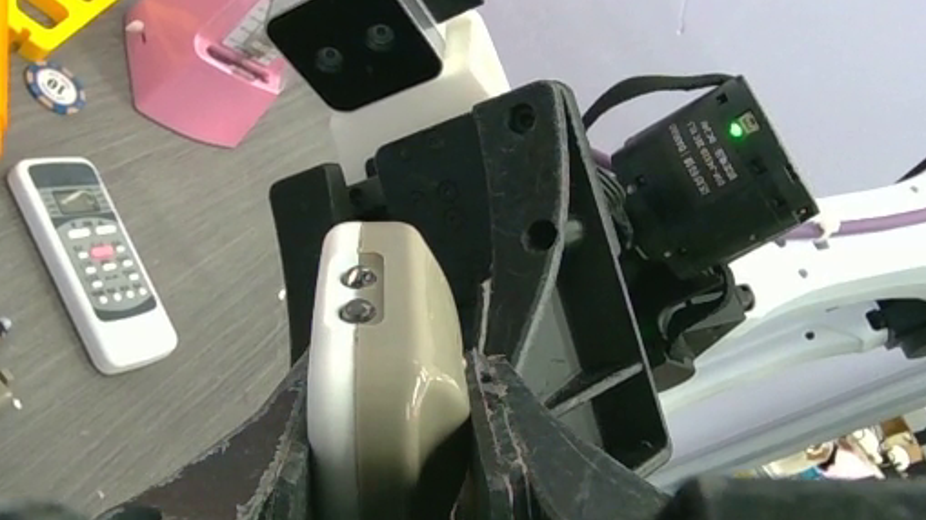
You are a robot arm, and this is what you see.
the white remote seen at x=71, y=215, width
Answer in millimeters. Close to 51 millimeters.
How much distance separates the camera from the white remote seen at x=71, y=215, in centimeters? Depth: 45.3 centimeters.
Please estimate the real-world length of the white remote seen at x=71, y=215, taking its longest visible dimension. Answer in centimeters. 13.3 centimeters.
